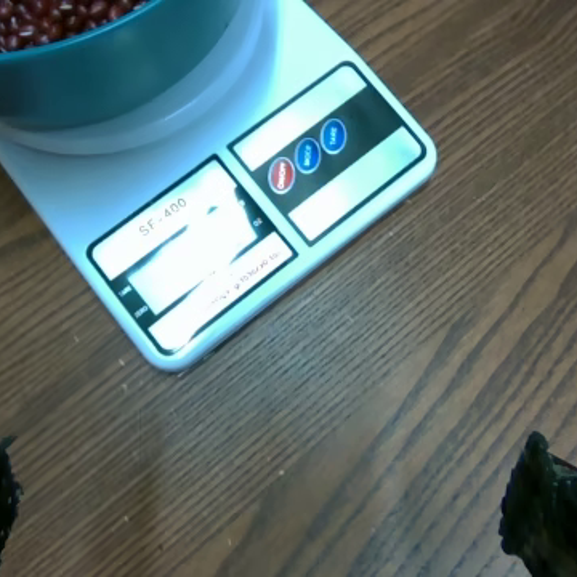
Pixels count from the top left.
Q: According to the camera on the gripper, do we move up or down to point at the bowl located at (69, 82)?
A: up
Q: up or down, end-effector frame, gripper line to the white scale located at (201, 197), how far
Answer in millimetres. Roughly is fine.
A: 12 millimetres up
Q: Is the target, the bowl, left or right of where the fingers are?
A: left
Q: Tell me whether the white scale is left or right of the end effector.
A: left
